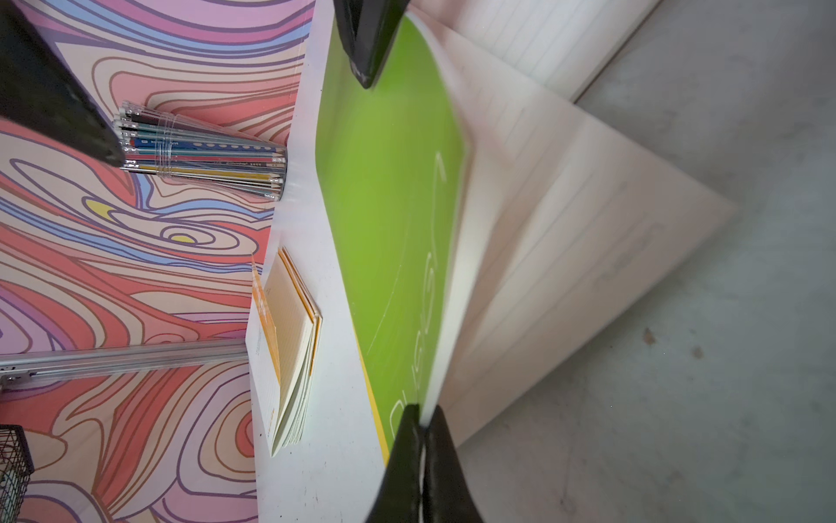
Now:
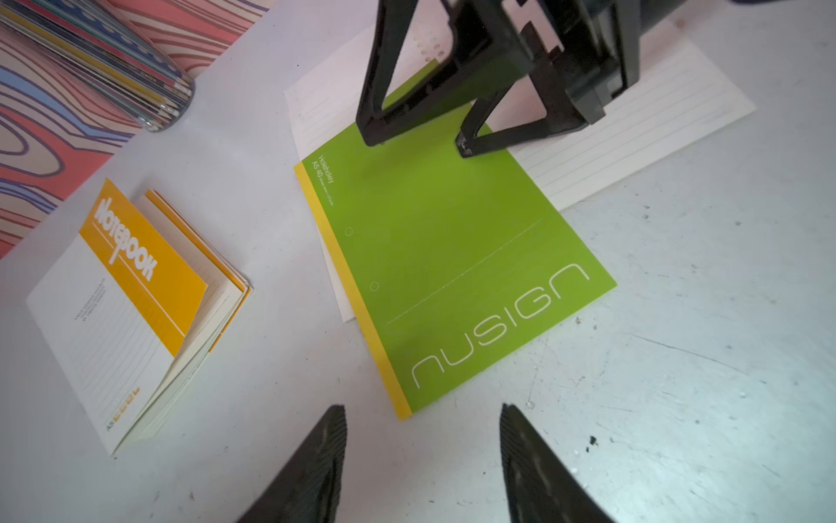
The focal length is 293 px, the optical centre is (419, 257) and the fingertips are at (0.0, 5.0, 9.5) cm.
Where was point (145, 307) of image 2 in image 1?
[272, 346]
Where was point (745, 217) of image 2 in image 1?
out of view
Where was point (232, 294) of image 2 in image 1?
[309, 325]
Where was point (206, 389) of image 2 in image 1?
[312, 407]
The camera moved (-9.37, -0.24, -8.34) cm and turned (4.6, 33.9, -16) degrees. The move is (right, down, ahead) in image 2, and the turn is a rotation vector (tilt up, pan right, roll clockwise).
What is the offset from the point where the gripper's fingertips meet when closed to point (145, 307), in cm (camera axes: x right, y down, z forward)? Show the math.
In image 1: (272, 346)
Lens distortion: small
Corrected for the turn = (272, 346) rotated by (-4.6, -33.9, 16) degrees = (-172, 340)
Disparity in x = -172 - 145 = -317 px
Pixels from centre = -172 - 419 = -591 px
Depth = (focal length * move right - pixels from centre * move ahead) / disparity = (293 * (-9.37) - (-591) * (-8.34)) / (-317) = (-2745.41 - 4928.94) / (-317) = -7674.35 / (-317) = 24.2 cm
Right of the camera ≈ -22.8 cm
Down from the camera ≈ 3.9 cm
From the fingertips = (right, down, depth) - fingertips = (-22.8, 3.9, 24.2) - (0.0, 5.0, 9.5) = (-22.8, -1.1, 14.7) cm
Between the fingers? no
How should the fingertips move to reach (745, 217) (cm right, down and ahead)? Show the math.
In image 1: out of view, so can't triangulate
Estimated depth ≈ 16.7 cm
Right of the camera ≈ 18.7 cm
Down from the camera ≈ -2.1 cm
From the fingertips = (right, down, depth) - fingertips = (18.7, -2.1, 16.7) - (0.0, 5.0, 9.5) = (18.7, -7.1, 7.2) cm
Between the fingers? no
